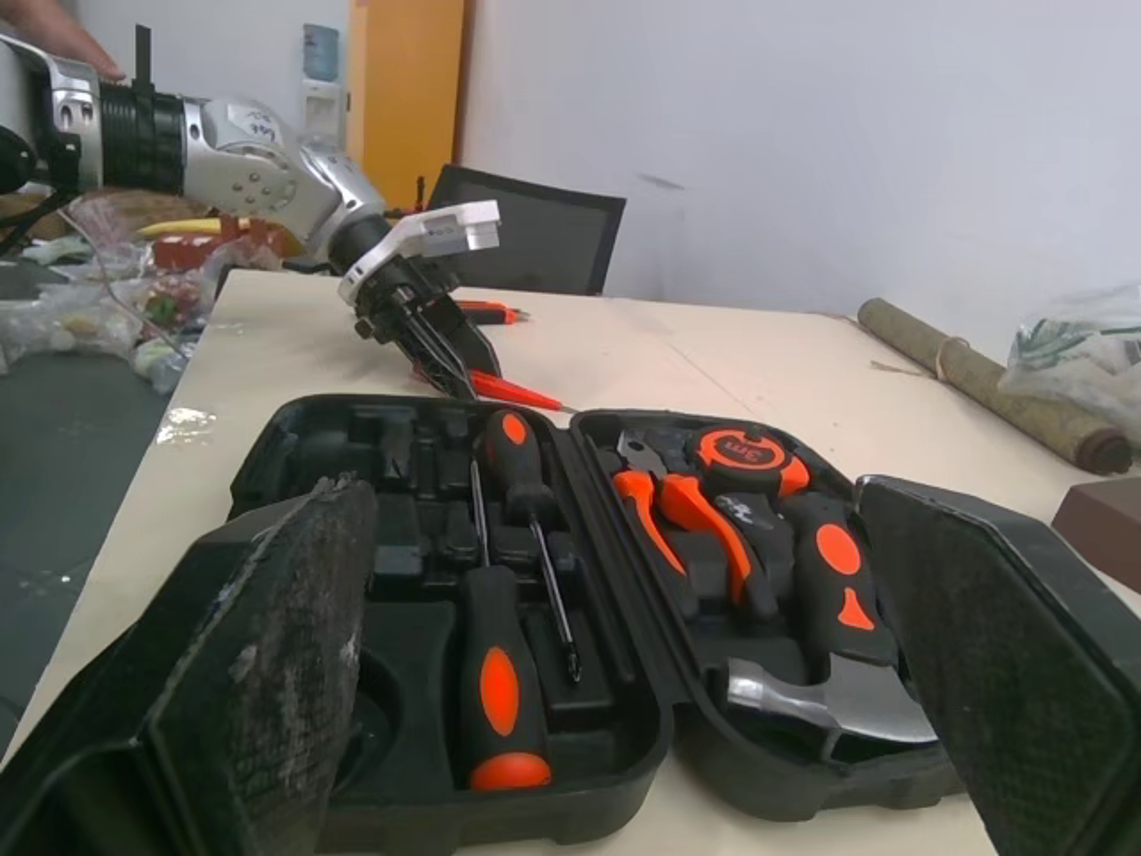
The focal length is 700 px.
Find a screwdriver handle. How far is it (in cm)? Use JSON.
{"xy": [501, 703], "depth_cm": 21.2}
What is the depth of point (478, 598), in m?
0.252
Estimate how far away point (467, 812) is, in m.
0.184
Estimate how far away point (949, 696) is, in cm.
7.7
